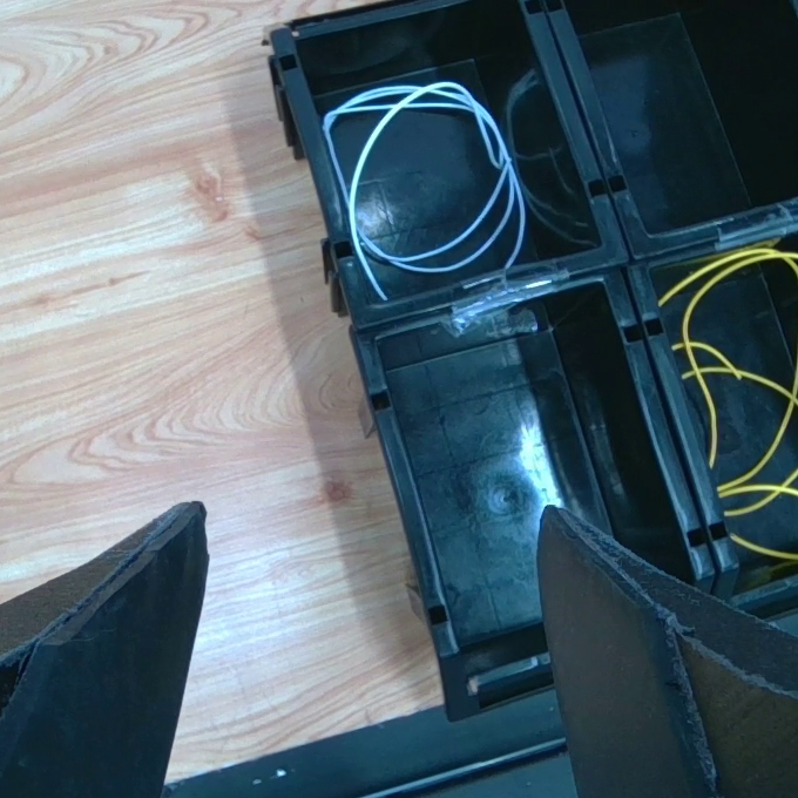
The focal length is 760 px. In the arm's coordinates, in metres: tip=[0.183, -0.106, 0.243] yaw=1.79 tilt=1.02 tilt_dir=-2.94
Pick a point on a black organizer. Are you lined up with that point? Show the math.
Black organizer: pixel (529, 394)
Going straight down, the gripper lands at: (357, 532)
Gap right in the picture ≈ 0.088 m
Gap up in the picture ≈ 0.072 m
Picture right, in the arm's axes = (cos(yaw), sin(yaw)) = (cos(1.79), sin(1.79)) = (-0.217, 0.976)
Picture up, in the arm's axes = (-sin(yaw), cos(yaw)) = (-0.976, -0.217)
Move = gap right × picture right + gap up × picture up = 0.088 × (-0.217, 0.976) + 0.072 × (-0.976, -0.217) = (-0.089, 0.070) m
Goal = tip + move = (0.183, -0.106) + (-0.089, 0.070) = (0.094, -0.036) m
Length of the move = √((-0.089)² + 0.070²) = 0.113 m
Lined up (within 0.02 m)? 0.113 ≥ 0.02, so no
